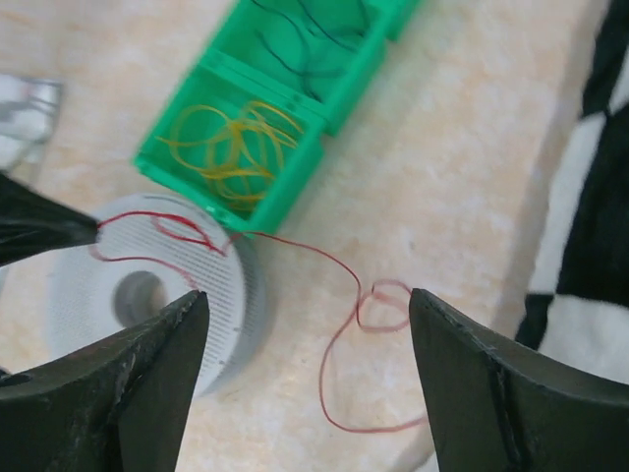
To center on the spool at (109, 295), the arm must translate left.
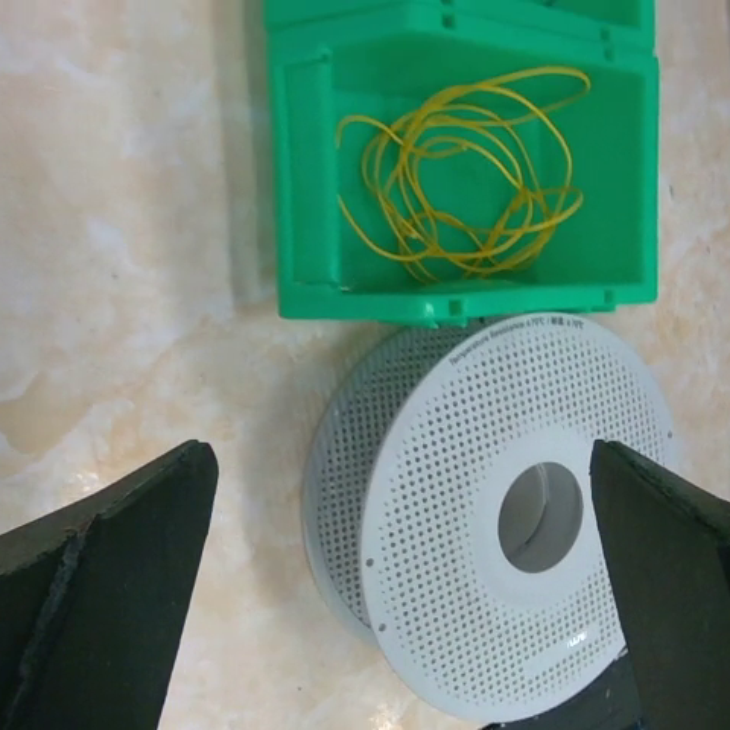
To center on the green tray at (361, 61), the arm must translate left.
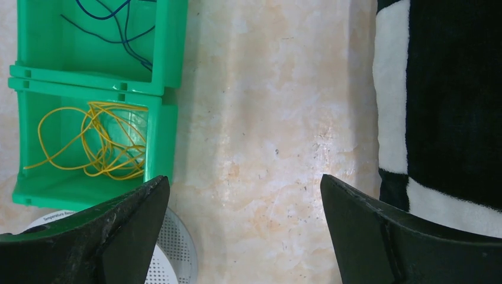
To center on the green tray at (65, 56), the arm must translate left.
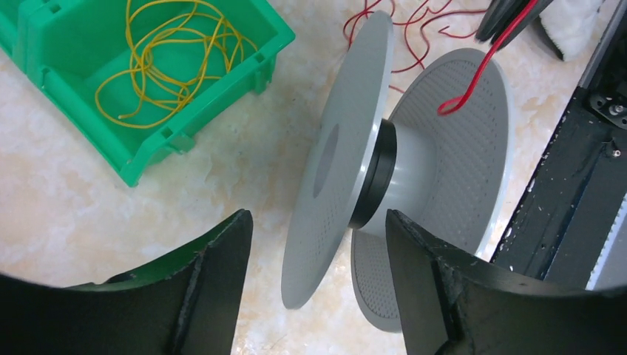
To center on the grey spool at (471, 134), the arm must translate right.
